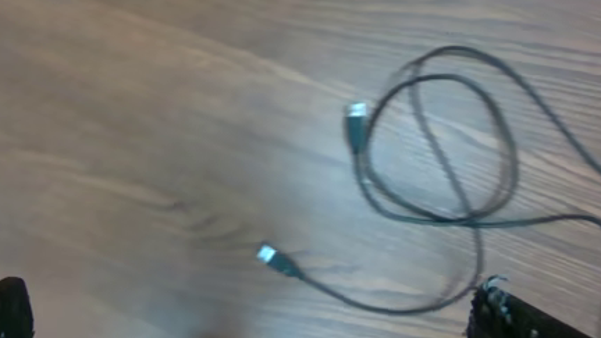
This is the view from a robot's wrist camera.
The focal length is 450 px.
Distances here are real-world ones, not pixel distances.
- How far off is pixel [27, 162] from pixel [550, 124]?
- approximately 51.7 cm
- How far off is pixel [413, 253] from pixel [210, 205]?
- approximately 20.0 cm
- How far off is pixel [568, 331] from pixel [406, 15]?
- approximately 42.1 cm
